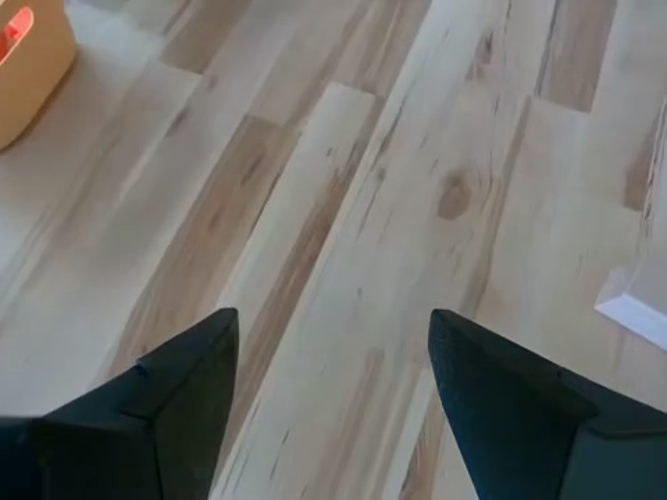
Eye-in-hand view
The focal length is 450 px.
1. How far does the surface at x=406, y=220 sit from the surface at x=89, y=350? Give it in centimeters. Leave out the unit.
20.5
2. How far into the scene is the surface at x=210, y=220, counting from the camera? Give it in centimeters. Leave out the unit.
28.1
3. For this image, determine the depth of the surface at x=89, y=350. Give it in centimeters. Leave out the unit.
24.7
